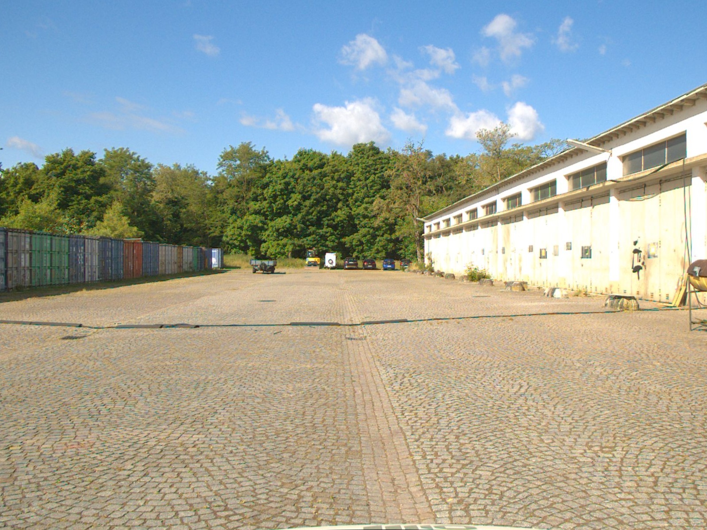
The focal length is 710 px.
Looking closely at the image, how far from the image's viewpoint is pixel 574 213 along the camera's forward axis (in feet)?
98.6

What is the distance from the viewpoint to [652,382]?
27.6 feet

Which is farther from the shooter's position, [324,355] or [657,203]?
[657,203]

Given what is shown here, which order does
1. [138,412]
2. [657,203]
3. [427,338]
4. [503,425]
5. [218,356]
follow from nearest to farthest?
[503,425] < [138,412] < [218,356] < [427,338] < [657,203]

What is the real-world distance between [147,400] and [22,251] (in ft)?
87.2

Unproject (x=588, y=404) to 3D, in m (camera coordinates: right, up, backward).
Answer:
(2.49, -1.41, -7.45)

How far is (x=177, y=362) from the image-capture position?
10.8 m

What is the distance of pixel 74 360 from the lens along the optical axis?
1137 cm

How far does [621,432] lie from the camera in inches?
240

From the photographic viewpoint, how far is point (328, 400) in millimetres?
7999

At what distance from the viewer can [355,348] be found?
12940 millimetres

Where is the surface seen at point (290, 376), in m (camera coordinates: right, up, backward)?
(-0.83, -1.41, -9.51)

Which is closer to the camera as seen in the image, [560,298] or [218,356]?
[218,356]

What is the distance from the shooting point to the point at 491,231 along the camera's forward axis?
46.2m

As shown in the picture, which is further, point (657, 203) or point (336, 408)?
point (657, 203)

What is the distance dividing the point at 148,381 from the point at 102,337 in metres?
6.50

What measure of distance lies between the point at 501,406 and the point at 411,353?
4.65m

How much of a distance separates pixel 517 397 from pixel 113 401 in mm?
4423

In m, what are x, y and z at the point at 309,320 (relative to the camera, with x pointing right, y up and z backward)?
(-1.12, -1.33, -18.15)

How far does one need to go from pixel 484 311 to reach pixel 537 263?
17.2m

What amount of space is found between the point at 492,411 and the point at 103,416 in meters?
3.86

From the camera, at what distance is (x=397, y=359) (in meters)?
11.3

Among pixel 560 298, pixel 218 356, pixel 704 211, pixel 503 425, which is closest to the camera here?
pixel 503 425
